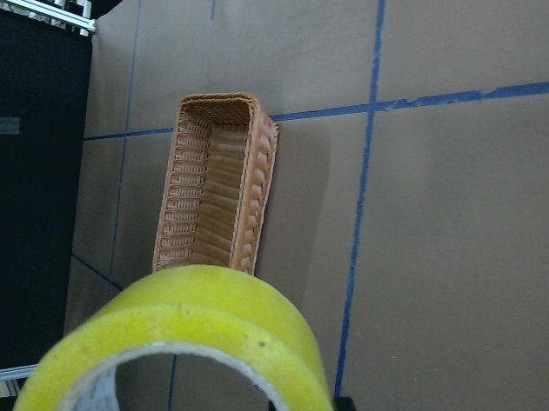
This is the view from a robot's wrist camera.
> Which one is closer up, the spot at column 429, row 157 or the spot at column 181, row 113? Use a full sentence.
Of the two, the spot at column 429, row 157 and the spot at column 181, row 113, the one nearest the camera is the spot at column 429, row 157.
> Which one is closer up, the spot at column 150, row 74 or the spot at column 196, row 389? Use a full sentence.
Of the two, the spot at column 150, row 74 and the spot at column 196, row 389, the one nearest the camera is the spot at column 196, row 389.
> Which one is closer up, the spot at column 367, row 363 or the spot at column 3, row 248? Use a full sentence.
Of the two, the spot at column 367, row 363 and the spot at column 3, row 248, the one nearest the camera is the spot at column 367, row 363.
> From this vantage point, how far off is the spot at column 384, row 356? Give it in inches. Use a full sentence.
Looking through the camera, the spot at column 384, row 356 is about 17.1 inches away.
